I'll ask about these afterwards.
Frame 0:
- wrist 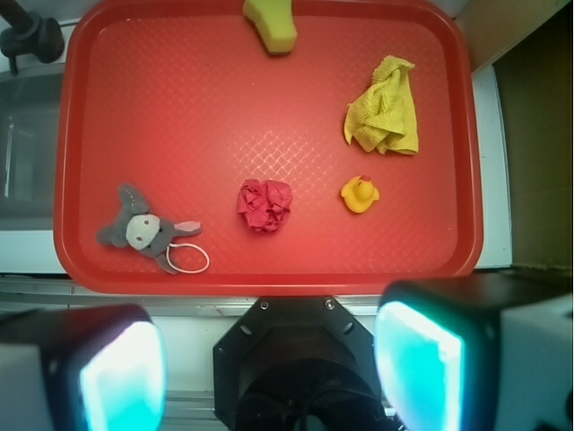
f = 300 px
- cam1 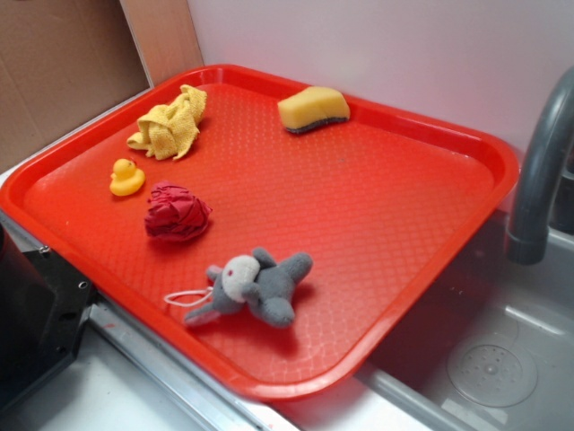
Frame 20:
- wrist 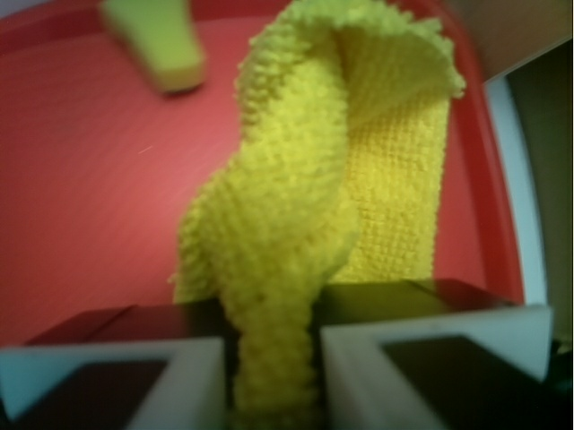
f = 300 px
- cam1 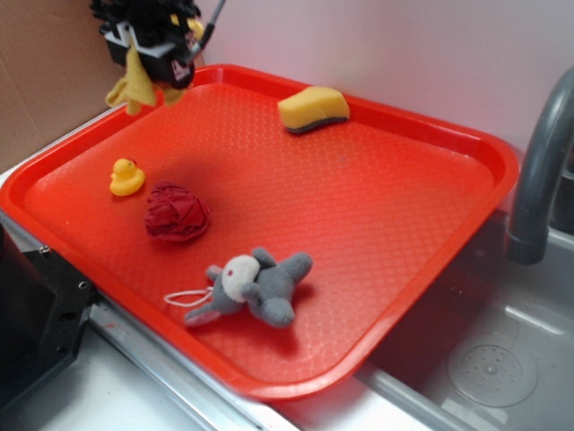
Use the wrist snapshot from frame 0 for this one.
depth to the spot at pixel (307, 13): 29.9 cm.
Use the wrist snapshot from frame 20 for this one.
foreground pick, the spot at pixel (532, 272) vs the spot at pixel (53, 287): The spot at pixel (53, 287).
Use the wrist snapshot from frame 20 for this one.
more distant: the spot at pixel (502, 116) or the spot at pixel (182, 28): The spot at pixel (502, 116).
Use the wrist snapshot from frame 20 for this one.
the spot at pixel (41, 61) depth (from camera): 16.4 cm.
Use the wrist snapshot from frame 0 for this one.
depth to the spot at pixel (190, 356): 27.8 cm.
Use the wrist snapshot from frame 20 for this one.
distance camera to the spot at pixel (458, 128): 19.3 cm.
